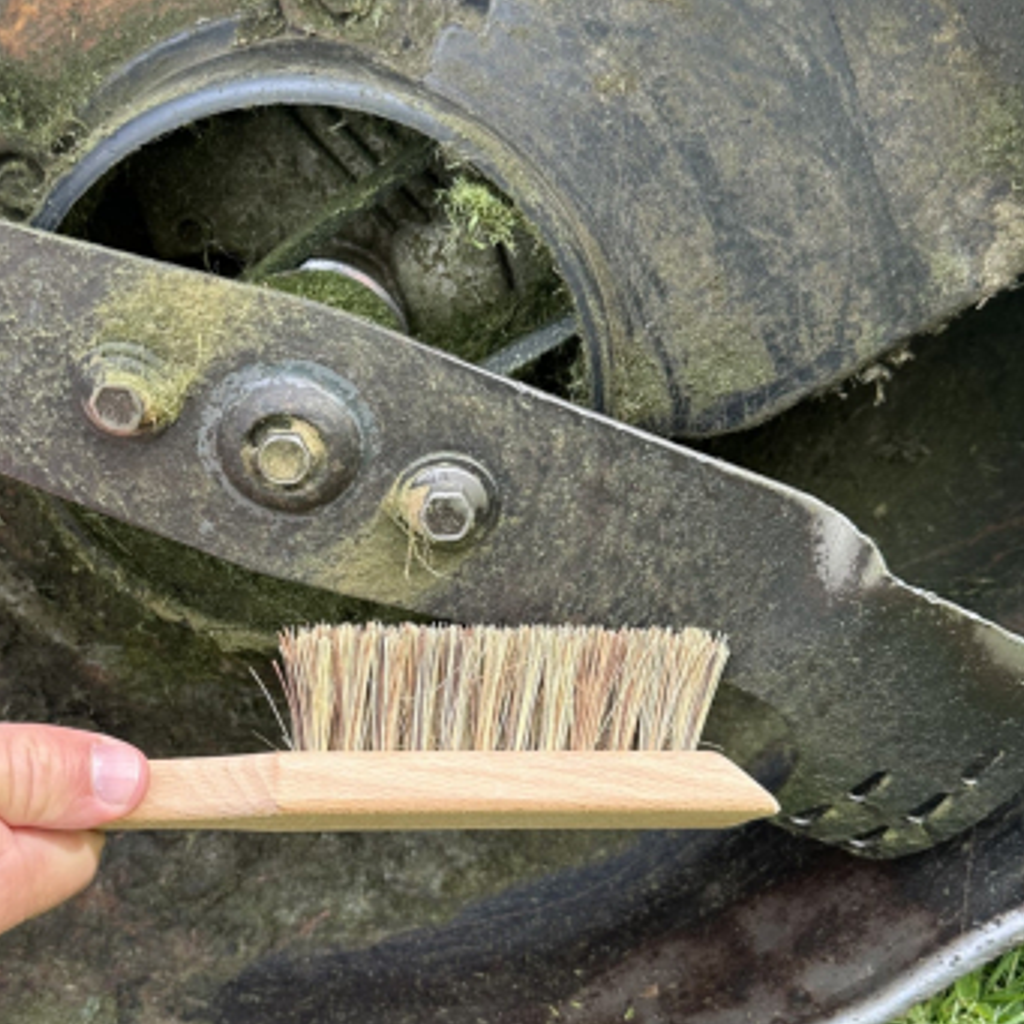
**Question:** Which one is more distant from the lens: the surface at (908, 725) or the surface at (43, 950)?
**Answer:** The surface at (43, 950)

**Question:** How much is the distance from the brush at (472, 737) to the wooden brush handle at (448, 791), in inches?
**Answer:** Around 1.2 in

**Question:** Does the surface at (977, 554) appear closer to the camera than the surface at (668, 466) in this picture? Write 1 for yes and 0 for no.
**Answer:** 0

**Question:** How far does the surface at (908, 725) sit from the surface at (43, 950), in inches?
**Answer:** Around 12.7 in

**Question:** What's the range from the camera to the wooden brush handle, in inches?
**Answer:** Around 27.8 in

